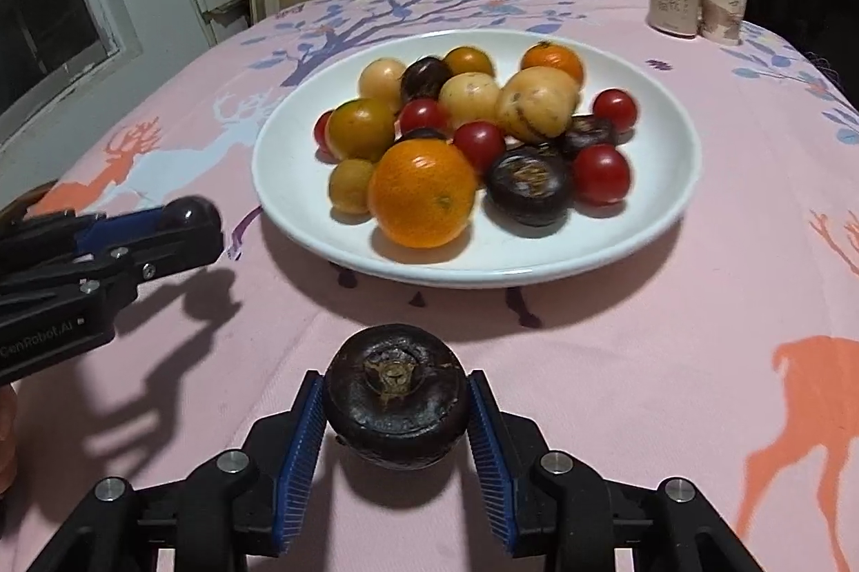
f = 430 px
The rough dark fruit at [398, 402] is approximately 1.5 in in width.
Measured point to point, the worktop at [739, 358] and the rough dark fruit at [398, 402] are 5.8 in apart.
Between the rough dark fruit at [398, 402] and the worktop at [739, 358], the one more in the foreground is the rough dark fruit.
